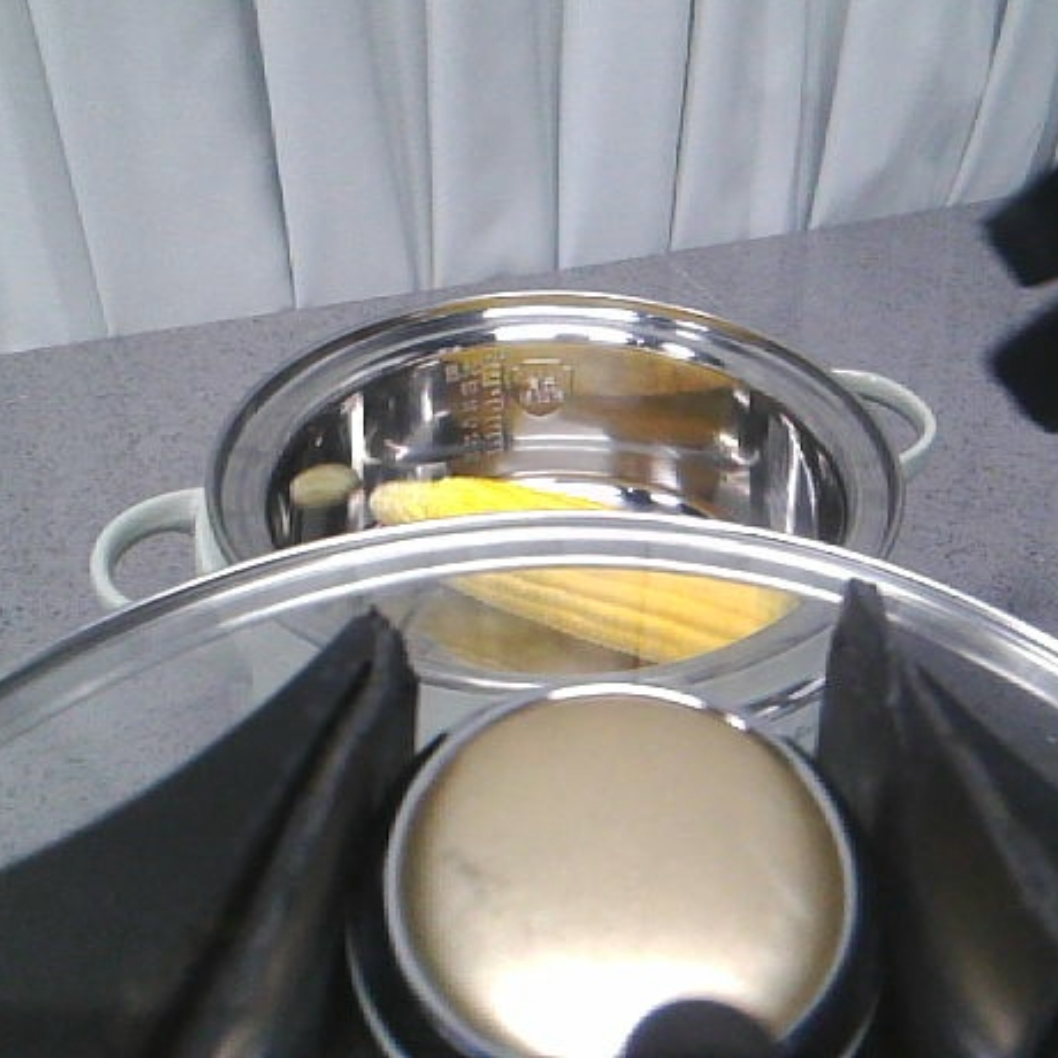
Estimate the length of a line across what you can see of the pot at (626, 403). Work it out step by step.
Actual span ≈ 26.7 cm
Edges: (214, 456), (928, 409)
Span in pixels = √((928 − 214)² + (456 − 409)²) = 716 px
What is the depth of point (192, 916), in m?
0.067
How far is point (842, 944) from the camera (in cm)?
8.6
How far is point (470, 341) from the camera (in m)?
0.482
